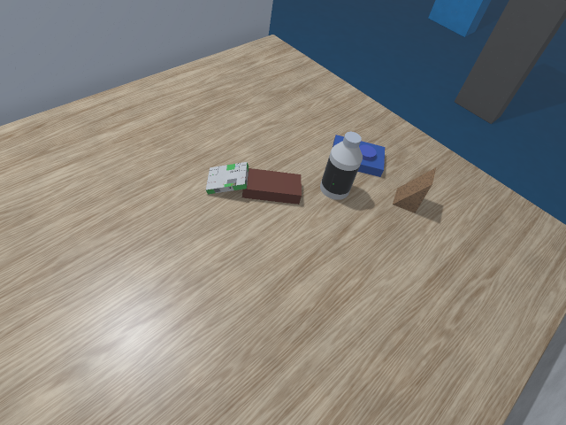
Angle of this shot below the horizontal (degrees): 49
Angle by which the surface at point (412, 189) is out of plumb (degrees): 30
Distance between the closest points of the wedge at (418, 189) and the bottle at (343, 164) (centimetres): 8.8
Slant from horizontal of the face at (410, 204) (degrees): 90
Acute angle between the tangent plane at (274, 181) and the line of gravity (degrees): 90
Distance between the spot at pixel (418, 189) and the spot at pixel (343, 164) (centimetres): 16.0
